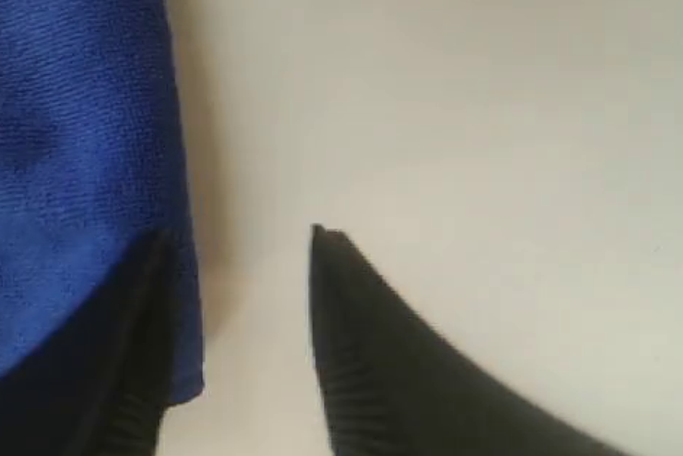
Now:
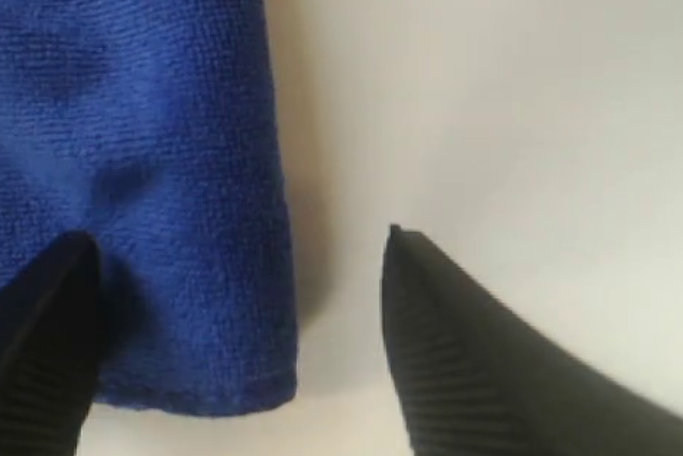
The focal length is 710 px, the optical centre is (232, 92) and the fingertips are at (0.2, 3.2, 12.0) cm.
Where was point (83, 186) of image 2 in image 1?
[34, 236]
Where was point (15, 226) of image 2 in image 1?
out of view
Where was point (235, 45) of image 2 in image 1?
[155, 124]
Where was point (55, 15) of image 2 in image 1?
[16, 103]
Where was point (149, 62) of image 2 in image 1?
[90, 138]
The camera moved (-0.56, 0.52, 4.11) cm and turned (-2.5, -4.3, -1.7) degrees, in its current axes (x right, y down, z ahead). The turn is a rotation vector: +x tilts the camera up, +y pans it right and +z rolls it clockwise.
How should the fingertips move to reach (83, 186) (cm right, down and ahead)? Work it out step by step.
Match in image 1: (34, 236)
Lens distortion: small, but the point shifts too little to triangulate reliably
Estimated depth ~ 11.8 cm
Right of the camera = (x - centre x) * depth / focal length = (83 - 232) * 11.8 / 710 = -2.5 cm
Down from the camera = (y - centre y) * depth / focal length = (186 - 92) * 11.8 / 710 = 1.6 cm
Offset = (right, down, depth) - fingertips = (-2.5, 1.6, 11.8) - (0.2, 3.2, 12.0) = (-2.7, -1.6, -0.2) cm
Is that point where the fingertips would close? maybe
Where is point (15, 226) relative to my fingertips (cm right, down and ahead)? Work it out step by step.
Match in image 1: out of view, so can't triangulate
Estimated depth ~ 12.1 cm
Right of the camera = (x - centre x) * depth / focal length = (15 - 232) * 12.1 / 710 = -3.7 cm
Down from the camera = (y - centre y) * depth / focal length = (226 - 92) * 12.1 / 710 = 2.3 cm
Offset = (right, down, depth) - fingertips = (-3.7, 2.3, 12.1) - (0.2, 3.2, 12.0) = (-3.9, -0.9, 0.1) cm
Is that point where the fingertips would close? maybe
